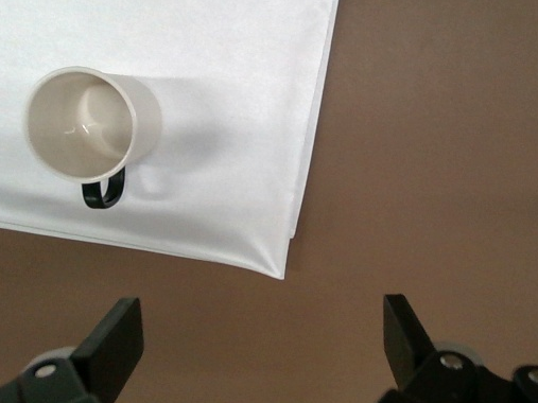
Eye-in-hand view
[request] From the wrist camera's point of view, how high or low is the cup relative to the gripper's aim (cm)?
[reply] Around 6 centimetres up, I think.
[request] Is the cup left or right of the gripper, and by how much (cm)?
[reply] I'd say 19 centimetres left.
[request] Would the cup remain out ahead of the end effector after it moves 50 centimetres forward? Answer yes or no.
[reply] no
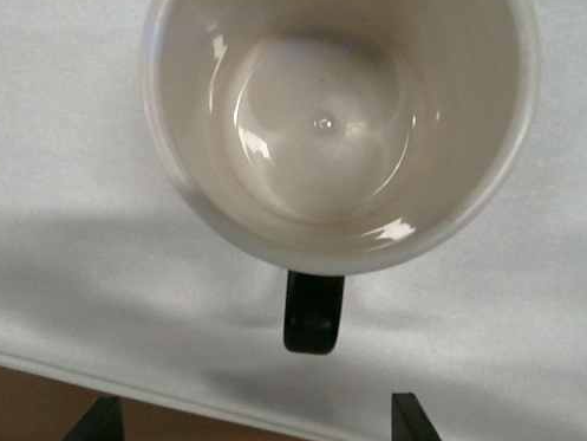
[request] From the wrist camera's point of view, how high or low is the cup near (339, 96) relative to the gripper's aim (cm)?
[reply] Around 11 centimetres up, I think.
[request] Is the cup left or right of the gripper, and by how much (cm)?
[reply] I'd say 3 centimetres right.
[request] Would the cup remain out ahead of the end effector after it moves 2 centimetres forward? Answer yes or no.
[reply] yes
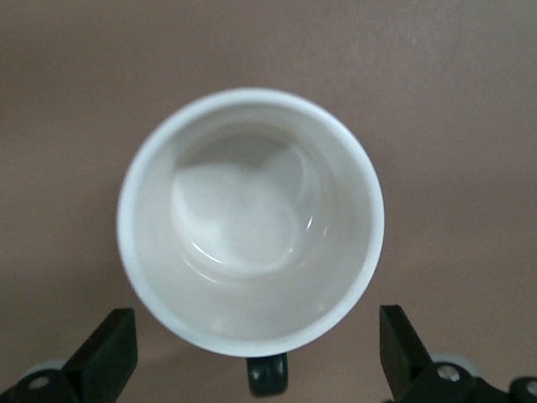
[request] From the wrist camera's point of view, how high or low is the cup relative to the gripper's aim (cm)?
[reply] Around 3 centimetres up, I think.
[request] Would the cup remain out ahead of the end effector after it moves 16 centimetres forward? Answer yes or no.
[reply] no
